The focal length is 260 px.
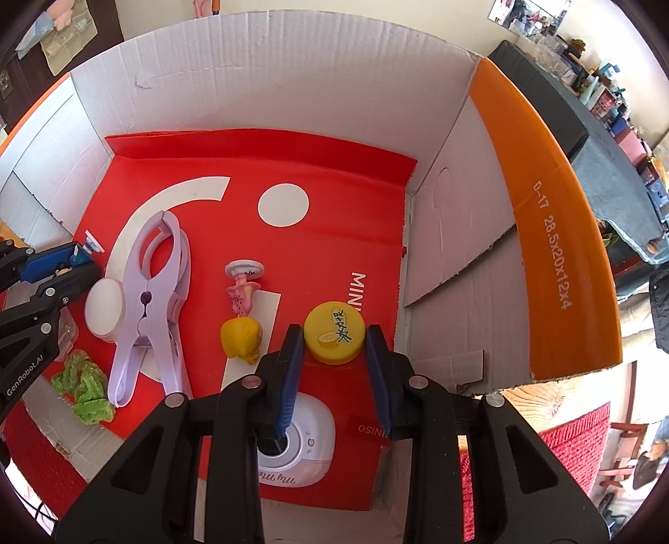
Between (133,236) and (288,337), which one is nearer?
(288,337)

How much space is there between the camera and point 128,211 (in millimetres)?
144

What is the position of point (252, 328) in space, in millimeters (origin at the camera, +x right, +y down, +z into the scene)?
(-36, 27, 111)

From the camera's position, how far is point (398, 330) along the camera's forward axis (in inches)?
5.24

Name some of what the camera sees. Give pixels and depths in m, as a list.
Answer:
- yellow-headed pink figurine (243, 310): 0.118 m
- lilac clip (153, 293): 0.108 m
- yellow cap (333, 332): 0.115 m

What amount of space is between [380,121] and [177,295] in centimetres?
14.5

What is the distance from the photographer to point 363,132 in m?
0.135

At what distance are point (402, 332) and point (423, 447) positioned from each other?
0.087 m

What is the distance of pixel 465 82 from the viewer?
8.8cm

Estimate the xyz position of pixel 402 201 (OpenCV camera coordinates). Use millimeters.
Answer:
(46, -43, 161)

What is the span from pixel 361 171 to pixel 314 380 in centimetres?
12.9

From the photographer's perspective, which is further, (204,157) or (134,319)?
(204,157)

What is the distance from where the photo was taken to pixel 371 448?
10.3cm

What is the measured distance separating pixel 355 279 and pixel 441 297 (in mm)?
50

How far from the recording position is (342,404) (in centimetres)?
11.5

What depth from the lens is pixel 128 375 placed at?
3.80 inches

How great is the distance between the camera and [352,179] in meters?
0.163

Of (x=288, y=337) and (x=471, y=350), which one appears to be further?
(x=288, y=337)
